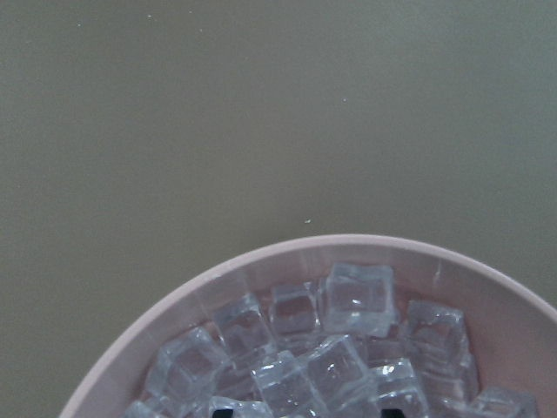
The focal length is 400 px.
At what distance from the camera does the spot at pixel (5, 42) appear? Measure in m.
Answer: It's 0.243 m away.
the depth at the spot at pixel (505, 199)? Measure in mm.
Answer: It's roughly 241 mm from the lens.
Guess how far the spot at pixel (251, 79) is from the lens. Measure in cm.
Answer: The depth is 24.7 cm.
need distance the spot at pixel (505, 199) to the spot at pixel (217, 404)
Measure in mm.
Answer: Roughly 197 mm in a straight line.
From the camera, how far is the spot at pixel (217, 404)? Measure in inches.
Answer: 6.3 in from the camera.
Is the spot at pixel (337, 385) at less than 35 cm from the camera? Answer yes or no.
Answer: yes
